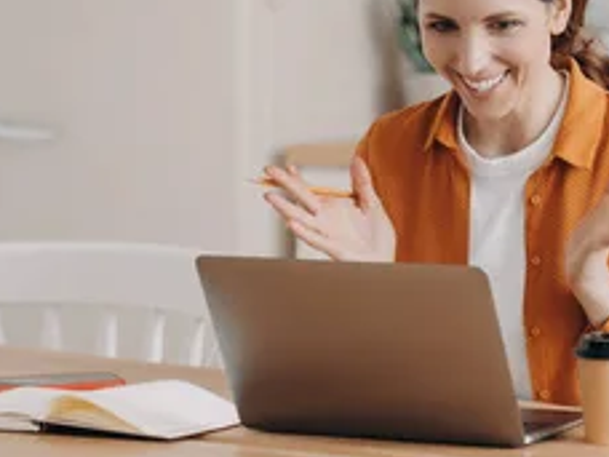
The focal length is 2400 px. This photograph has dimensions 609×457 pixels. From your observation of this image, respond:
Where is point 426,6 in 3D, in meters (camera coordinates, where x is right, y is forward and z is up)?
(0.13, 2.51, 0.23)

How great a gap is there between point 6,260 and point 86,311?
1229 millimetres

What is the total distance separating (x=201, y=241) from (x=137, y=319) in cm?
19

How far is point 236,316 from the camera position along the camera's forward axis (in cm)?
214

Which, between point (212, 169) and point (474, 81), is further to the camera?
point (212, 169)

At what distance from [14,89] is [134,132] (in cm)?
27

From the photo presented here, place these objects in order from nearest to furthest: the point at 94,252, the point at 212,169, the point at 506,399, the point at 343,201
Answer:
the point at 506,399
the point at 343,201
the point at 94,252
the point at 212,169

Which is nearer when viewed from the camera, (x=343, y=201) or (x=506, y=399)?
(x=506, y=399)

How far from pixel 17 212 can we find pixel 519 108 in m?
1.98

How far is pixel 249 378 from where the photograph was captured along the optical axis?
2168 mm

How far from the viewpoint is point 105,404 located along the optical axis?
217 centimetres

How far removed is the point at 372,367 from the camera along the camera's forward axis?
6.86 feet

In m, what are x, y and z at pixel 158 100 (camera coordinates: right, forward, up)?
(-0.25, 4.17, 0.22)

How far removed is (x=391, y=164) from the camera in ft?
8.41

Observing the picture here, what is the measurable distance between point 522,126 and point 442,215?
0.41ft

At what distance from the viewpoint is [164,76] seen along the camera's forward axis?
416 cm

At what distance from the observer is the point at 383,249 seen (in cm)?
247

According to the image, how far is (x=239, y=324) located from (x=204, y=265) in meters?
0.06

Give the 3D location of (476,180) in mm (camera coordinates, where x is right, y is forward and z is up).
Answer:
(179, 2492, 50)

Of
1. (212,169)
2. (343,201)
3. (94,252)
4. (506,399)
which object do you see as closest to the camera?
(506,399)

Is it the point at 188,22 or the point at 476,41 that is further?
the point at 188,22

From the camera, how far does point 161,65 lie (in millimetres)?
4165

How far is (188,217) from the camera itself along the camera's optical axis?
414 cm
